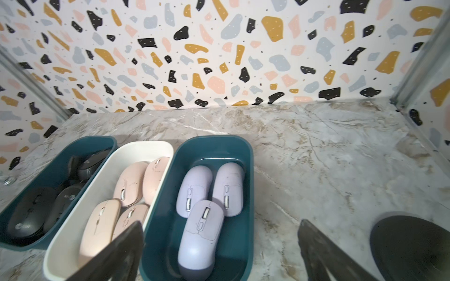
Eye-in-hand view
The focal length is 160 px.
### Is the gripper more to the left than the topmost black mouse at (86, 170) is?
no

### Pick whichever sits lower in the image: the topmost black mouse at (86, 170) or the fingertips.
the fingertips

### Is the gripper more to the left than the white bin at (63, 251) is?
no

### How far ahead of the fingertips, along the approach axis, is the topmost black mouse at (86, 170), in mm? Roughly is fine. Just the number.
223

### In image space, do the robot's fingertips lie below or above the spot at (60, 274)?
above

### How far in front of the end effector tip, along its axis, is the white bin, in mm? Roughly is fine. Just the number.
92

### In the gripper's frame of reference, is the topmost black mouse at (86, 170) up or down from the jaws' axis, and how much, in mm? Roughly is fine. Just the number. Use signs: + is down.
127

